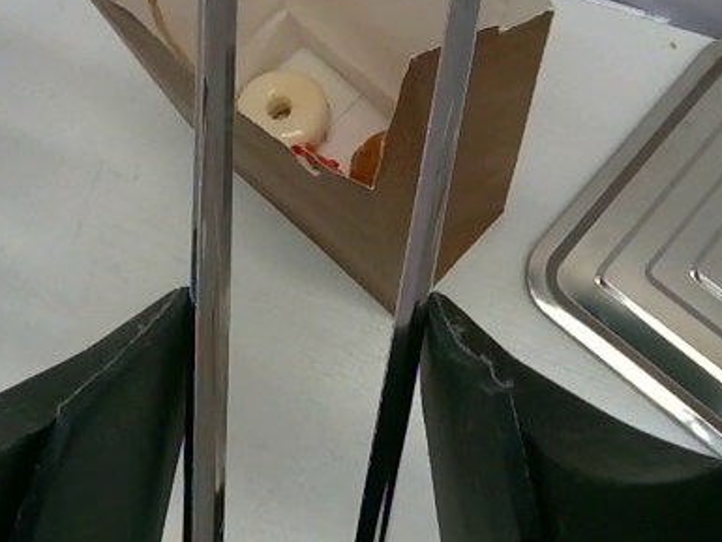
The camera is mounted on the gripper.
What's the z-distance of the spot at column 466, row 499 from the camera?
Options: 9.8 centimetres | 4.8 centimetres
9.8 centimetres
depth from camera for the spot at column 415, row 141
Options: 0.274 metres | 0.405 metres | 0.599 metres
0.274 metres
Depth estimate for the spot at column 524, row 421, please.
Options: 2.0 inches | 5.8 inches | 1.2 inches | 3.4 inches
3.4 inches
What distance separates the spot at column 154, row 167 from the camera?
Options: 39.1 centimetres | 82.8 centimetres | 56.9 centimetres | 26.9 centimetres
56.9 centimetres
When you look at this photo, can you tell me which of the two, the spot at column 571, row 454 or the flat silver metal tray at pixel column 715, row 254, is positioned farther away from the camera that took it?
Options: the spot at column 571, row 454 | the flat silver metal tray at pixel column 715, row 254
the flat silver metal tray at pixel column 715, row 254
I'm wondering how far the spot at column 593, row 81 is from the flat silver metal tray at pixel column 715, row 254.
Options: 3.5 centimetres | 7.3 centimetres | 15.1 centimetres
15.1 centimetres
